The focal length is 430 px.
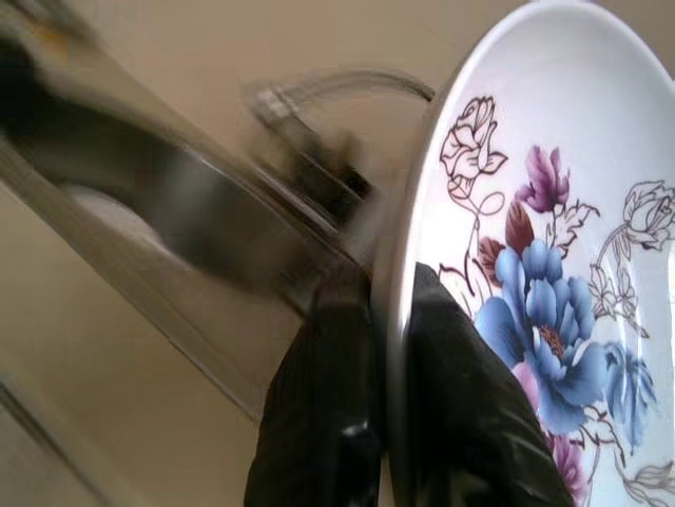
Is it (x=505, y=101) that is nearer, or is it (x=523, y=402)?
(x=523, y=402)

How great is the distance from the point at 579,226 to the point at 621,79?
0.05 m

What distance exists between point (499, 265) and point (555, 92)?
61mm

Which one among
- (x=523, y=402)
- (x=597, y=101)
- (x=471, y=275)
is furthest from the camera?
(x=597, y=101)

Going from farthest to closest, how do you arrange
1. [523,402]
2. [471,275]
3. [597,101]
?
1. [597,101]
2. [471,275]
3. [523,402]

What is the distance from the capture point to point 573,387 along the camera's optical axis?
5.81 inches

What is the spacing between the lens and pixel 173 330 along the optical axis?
0.24m

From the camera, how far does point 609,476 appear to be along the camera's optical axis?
148 millimetres

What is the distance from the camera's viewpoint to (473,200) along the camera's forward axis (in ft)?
0.42

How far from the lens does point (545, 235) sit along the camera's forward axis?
15.0 cm

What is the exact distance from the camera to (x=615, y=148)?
0.16m

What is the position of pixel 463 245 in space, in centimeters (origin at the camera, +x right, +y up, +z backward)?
(3.7, 0.1, -12.6)

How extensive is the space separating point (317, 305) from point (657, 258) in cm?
17.3

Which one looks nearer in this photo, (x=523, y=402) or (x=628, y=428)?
(x=523, y=402)

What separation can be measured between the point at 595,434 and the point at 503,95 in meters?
0.12

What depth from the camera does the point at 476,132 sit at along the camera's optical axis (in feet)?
0.41

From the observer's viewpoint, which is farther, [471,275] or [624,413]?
[624,413]

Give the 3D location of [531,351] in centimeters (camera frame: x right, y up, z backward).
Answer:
(6.3, -3.3, -13.8)

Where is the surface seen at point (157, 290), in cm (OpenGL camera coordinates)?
(-11.1, -2.6, -26.1)

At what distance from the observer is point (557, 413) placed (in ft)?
0.46

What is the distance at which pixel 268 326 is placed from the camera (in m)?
0.31

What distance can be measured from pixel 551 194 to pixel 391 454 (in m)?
0.12
